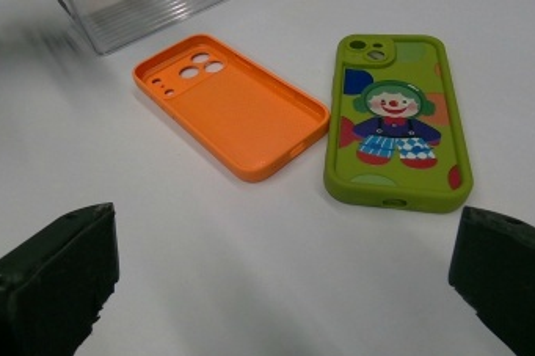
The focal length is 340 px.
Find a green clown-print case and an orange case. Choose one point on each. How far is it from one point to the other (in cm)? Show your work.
Green clown-print case: pixel (397, 168), depth ≈ 18.5 cm
Orange case: pixel (254, 121), depth ≈ 23.4 cm
Gap across the image ≈ 8.4 cm
Depth gap = 23.4 − 18.5 = 4.9 cm
Distance = √(gap across the image² + depth gap²) = √(8.4² + 4.9²) = 9.7 cm
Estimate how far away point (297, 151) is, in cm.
21.1
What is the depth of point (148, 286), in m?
0.175
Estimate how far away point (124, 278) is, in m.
0.180
